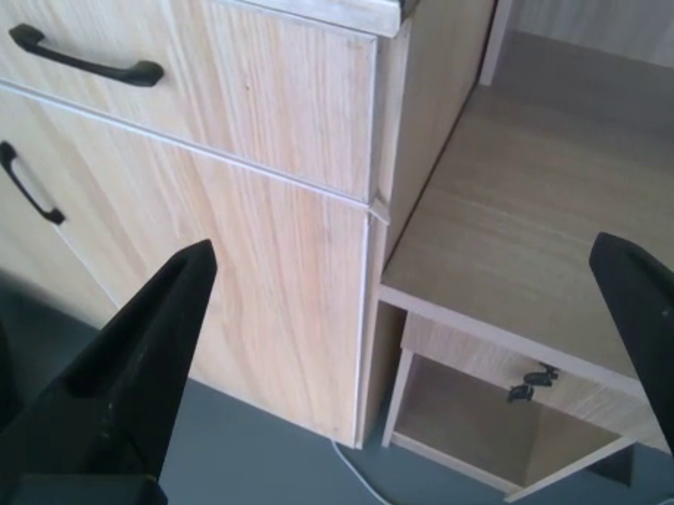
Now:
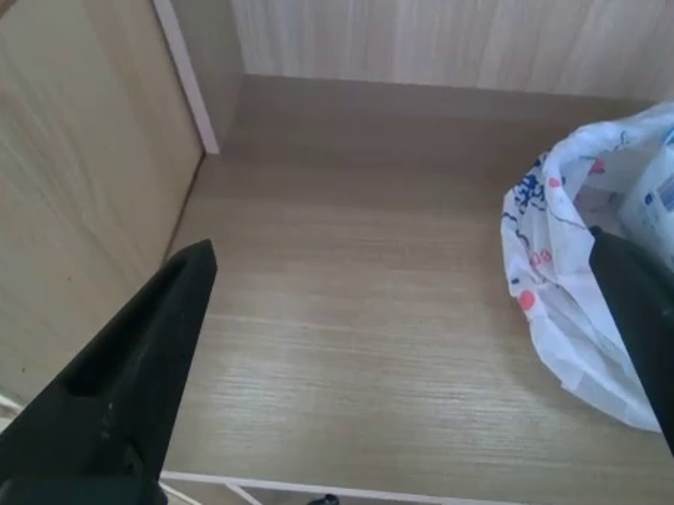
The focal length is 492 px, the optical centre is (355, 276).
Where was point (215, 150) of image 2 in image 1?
[487, 83]
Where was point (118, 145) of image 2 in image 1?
[466, 40]
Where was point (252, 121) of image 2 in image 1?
[518, 68]
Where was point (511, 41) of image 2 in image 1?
out of view
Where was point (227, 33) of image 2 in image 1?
out of view
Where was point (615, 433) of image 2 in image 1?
out of view
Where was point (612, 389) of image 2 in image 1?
out of view
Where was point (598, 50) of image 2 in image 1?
out of view
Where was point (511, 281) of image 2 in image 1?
out of view
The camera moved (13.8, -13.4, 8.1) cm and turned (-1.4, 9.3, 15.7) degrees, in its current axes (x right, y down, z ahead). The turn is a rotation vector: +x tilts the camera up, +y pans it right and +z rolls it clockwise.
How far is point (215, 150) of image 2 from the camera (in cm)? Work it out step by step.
In image 1: (487, 83)
Lens distortion: small
Without the rotation = (487, 83) rotated by (1.4, -9.3, -15.7) degrees = (349, 56)
Parallax in x = 349 − 215 = 134 px
Pixels from centre = 349 − 355 = -6 px
Depth = (focal length × move right − pixels from centre × move ahead) / parallax = (492 × 13.8 − (-6) × 8.1) / 134 = (6789.6 − (-48.6)) / 134 = 6838.2 / 134 = 51.0 cm
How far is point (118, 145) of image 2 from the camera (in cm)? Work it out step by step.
In image 1: (466, 40)
Lens distortion: small
Without the rotation = (466, 40) rotated by (1.4, -9.3, -15.7) degrees = (317, 18)
Parallax in x = 317 − 118 = 199 px
Pixels from centre = 317 − 355 = -38 px
Depth = (focal length × move right − pixels from centre × move ahead) / parallax = (492 × 13.8 − (-38) × 8.1) / 199 = (6789.6 − (-307.8)) / 199 = 7097.4 / 199 = 35.7 cm
